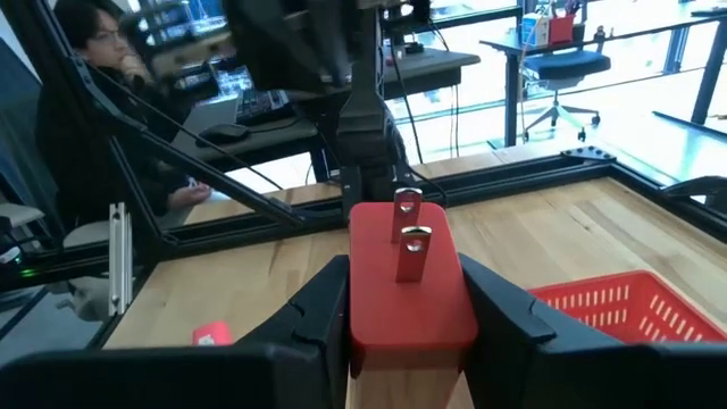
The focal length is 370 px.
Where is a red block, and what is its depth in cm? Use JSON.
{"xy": [412, 316], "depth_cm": 7.9}
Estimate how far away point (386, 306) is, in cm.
8.1
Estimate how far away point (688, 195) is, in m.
0.481
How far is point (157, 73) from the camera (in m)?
0.215
